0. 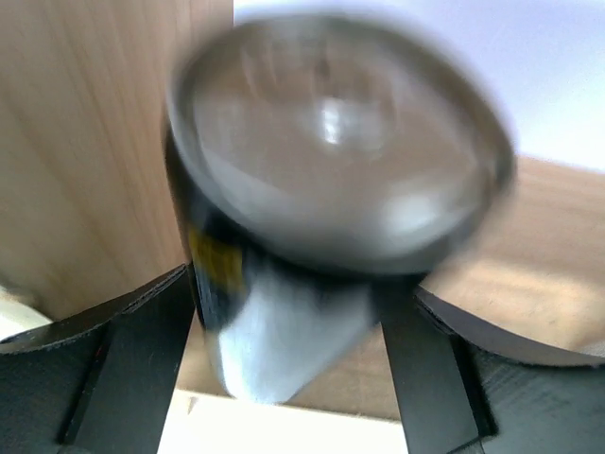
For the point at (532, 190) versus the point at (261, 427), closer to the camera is the point at (532, 190).
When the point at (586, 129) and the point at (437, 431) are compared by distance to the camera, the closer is the point at (437, 431).
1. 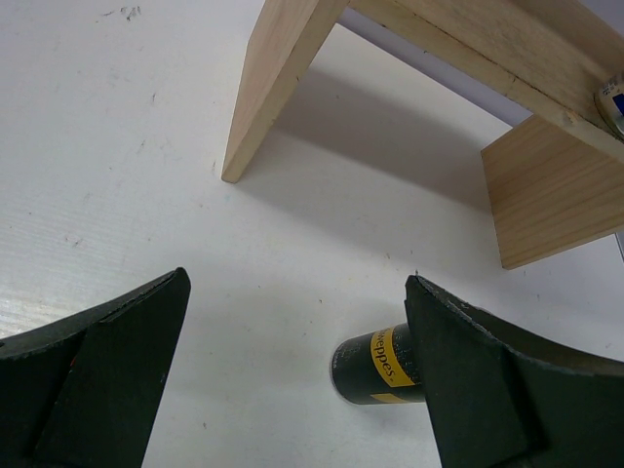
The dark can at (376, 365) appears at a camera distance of 27.8 cm.
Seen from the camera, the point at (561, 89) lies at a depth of 26.3 cm.
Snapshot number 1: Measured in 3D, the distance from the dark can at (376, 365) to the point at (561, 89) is 23.5 cm.
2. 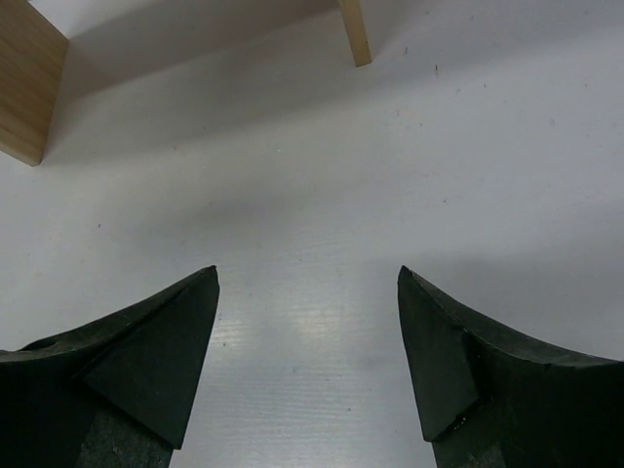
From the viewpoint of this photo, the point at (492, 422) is 6.7 cm away.
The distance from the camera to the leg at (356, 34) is 31.5 cm.
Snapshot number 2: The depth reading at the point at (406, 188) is 29.0 cm.
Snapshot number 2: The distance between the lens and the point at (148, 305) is 10.3 cm.
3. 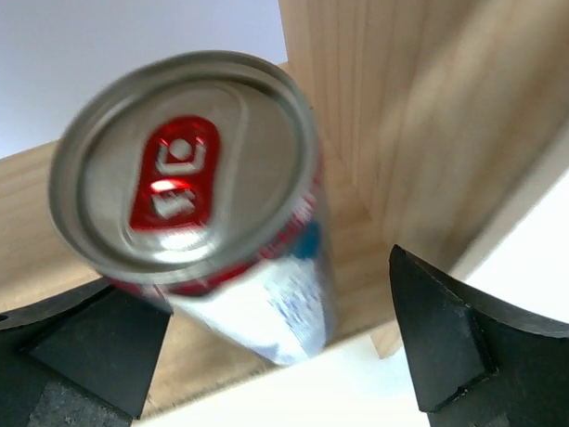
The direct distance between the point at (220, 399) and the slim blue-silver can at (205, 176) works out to 35.7 cm.
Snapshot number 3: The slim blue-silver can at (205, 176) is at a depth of 6.4 cm.
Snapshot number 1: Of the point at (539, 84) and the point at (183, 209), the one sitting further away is the point at (183, 209).
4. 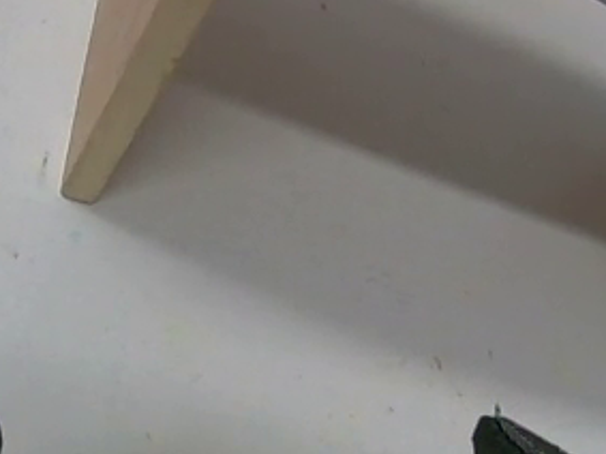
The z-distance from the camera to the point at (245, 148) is 40.8 cm.
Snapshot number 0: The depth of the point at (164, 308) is 11.5 cm.
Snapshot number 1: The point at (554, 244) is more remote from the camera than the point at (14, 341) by 37.3 cm.
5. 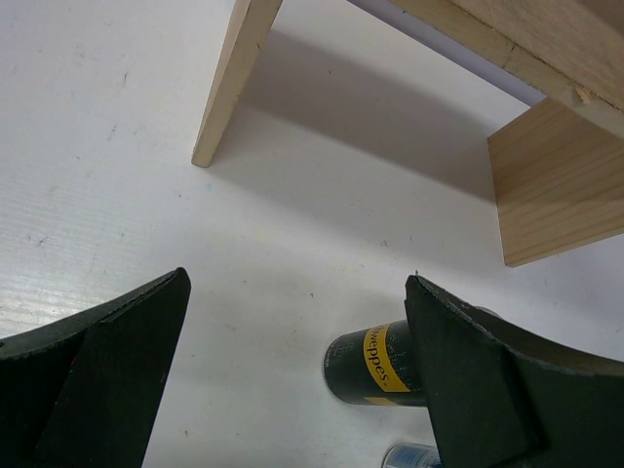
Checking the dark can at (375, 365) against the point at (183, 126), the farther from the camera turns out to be the point at (183, 126).
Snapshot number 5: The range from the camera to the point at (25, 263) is 24.8 cm.
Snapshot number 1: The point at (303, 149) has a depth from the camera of 41.5 cm.
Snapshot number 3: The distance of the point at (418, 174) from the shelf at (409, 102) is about 2.5 cm.
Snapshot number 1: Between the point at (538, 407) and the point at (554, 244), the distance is 46.6 cm.
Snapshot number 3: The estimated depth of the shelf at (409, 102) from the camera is 10.7 cm.
